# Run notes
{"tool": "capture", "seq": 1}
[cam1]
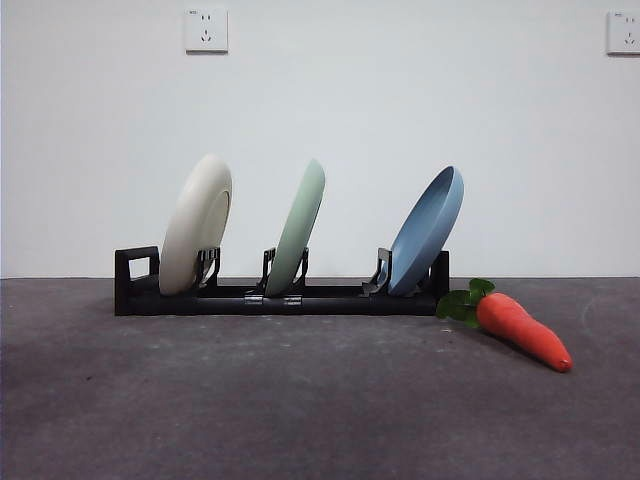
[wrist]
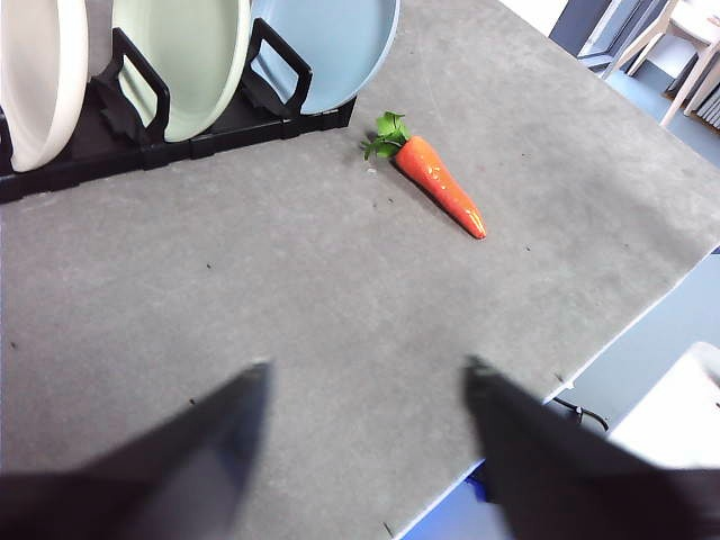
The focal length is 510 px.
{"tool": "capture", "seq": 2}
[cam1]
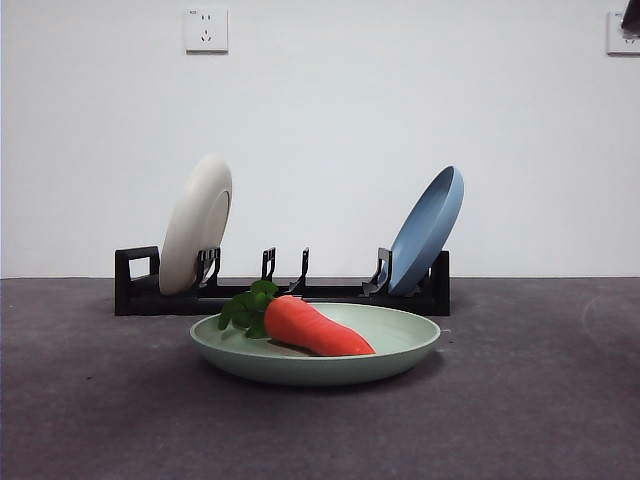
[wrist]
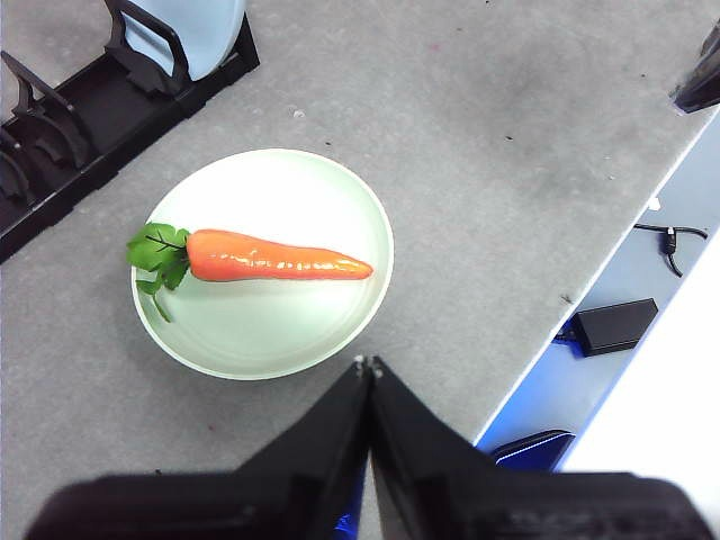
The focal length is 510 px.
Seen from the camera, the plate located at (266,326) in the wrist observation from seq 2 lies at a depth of 39.7 cm.
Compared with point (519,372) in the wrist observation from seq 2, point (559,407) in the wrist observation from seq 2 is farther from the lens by 75.2 cm.
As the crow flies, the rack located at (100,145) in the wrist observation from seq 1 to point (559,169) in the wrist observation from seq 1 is 55.7 cm.
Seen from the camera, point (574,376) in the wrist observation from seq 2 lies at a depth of 115.3 cm.
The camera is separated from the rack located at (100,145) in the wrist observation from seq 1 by 46.4 cm.
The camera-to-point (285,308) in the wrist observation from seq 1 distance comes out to 42.7 cm.
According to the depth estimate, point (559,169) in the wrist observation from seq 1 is 70.2 cm from the camera.
